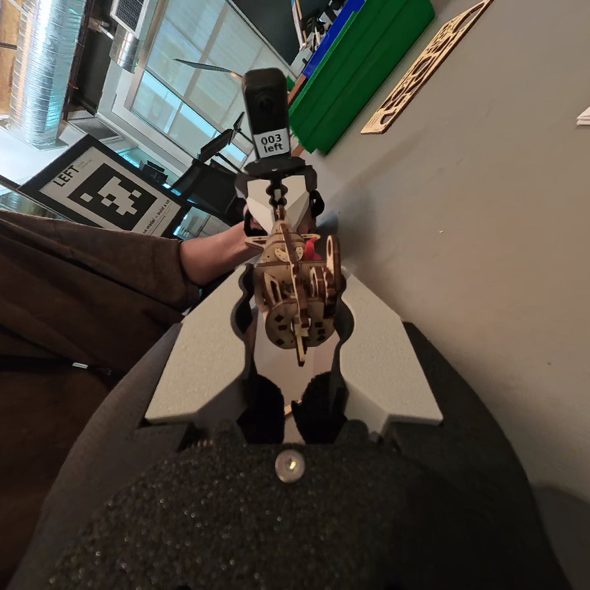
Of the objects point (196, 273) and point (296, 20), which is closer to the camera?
point (196, 273)

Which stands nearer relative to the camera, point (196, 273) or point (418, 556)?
point (418, 556)

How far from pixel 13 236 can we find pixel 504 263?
0.56 meters

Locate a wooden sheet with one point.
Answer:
(425, 63)

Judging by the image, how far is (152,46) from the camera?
12.802 feet

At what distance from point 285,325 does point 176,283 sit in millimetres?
409

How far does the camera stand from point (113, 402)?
6.6 cm

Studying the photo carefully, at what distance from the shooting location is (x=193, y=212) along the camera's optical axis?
14.491 ft

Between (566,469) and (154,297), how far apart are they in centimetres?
50.7

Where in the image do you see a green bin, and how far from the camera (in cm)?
[361,76], 44.5 cm

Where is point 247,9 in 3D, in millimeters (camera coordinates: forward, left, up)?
(2744, 524, 3159)

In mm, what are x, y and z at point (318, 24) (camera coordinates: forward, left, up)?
(1501, -142, 1637)

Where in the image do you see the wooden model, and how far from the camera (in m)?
(295, 287), 0.114 m

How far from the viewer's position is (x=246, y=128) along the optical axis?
469.3 centimetres

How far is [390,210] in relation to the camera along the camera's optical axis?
9.16 inches

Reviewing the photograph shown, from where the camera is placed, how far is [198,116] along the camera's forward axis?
4522 mm

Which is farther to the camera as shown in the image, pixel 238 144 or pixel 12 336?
pixel 238 144

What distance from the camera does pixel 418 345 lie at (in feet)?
0.27

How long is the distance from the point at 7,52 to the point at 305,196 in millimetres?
4802

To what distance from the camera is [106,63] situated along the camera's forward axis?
3691mm
